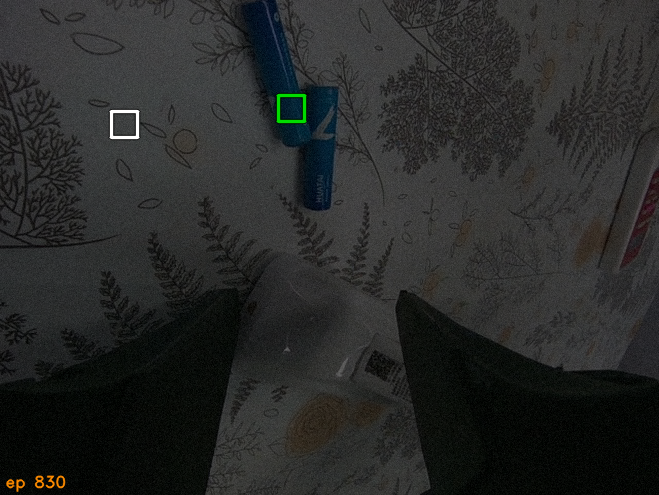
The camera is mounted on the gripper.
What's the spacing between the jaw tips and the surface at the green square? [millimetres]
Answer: 67 millimetres
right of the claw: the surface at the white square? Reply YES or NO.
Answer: NO
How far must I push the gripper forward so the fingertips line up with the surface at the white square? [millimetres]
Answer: 15 millimetres
